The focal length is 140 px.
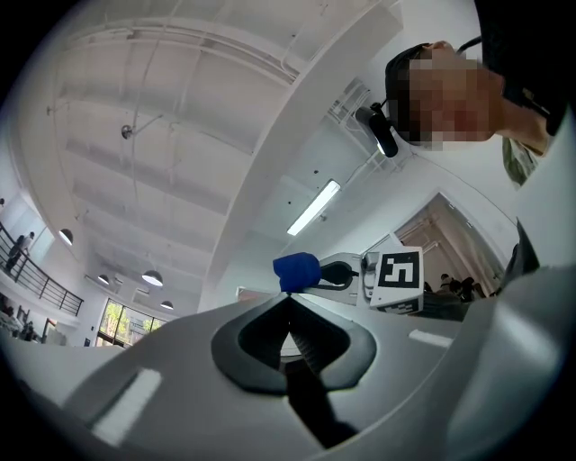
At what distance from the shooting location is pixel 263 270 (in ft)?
11.063

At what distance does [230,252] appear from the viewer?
55.18 inches

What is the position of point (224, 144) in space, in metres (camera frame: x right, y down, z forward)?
(-1.051, -1.404, 1.919)

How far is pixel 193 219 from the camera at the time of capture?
9.264 ft

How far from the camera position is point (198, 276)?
3.929 m

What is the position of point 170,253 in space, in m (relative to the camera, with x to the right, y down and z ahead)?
(-3.466, 0.720, 3.248)

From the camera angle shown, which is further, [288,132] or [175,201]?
[175,201]

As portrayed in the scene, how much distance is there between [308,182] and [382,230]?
1.654m

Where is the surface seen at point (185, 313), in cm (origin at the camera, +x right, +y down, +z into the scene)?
(-453.7, 376.9, 461.2)

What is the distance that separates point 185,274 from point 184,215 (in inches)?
91.66

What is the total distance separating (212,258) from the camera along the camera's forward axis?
1.466 metres

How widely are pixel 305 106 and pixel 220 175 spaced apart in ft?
7.292

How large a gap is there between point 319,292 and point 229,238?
1189 millimetres

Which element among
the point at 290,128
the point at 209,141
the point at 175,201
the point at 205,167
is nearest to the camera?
the point at 290,128

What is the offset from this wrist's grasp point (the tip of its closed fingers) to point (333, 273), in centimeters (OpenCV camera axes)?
(8.2, 3.4, 14.5)

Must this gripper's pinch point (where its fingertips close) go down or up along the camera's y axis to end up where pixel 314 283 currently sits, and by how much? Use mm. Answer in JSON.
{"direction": "down", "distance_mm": 44}

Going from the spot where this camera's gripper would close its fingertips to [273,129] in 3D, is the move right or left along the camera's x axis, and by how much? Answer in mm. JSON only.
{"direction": "left", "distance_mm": 90}

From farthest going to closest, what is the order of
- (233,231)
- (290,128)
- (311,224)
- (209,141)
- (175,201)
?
1. (311,224)
2. (175,201)
3. (209,141)
4. (233,231)
5. (290,128)

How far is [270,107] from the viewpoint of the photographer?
156.8 centimetres

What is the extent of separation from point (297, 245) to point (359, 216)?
74.24 inches

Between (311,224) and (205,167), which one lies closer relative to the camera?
(205,167)

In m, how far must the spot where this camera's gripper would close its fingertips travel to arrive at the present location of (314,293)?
0.132

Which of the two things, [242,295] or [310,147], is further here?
[242,295]

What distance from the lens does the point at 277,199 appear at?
286.5 centimetres

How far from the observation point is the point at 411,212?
1669 mm

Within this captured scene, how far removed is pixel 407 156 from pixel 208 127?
11.300 ft

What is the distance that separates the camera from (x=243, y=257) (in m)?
3.240
